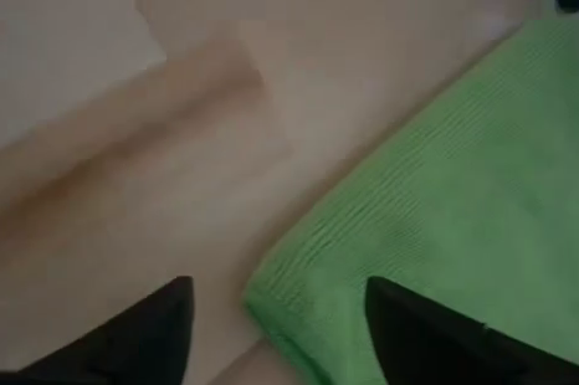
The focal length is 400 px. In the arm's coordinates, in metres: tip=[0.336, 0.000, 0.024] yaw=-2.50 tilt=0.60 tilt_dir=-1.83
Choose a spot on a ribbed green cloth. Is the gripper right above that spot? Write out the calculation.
Ribbed green cloth: pixel (482, 236)
Where the gripper would land: (244, 286)
Error right in the picture ≈ 0.121 m
Error up in the picture ≈ 0.015 m
Picture right, in the arm's axes = (cos(yaw), sin(yaw)) = (cos(-2.50), sin(-2.50)) = (-0.801, -0.598)
Picture up, in the arm's axes = (-sin(yaw), cos(yaw)) = (0.598, -0.801)
Move = error right × picture right + error up × picture up = 0.121 × (-0.801, -0.598) + 0.015 × (0.598, -0.801) = (-0.088, -0.084) m
Target = tip + move = (0.336, 0.000) + (-0.088, -0.084) = (0.248, -0.084) m
Length of the move = √((-0.088)² + (-0.084)²) = 0.122 m
Lined up (within 0.02 m)? 0.122 ≥ 0.02, so no
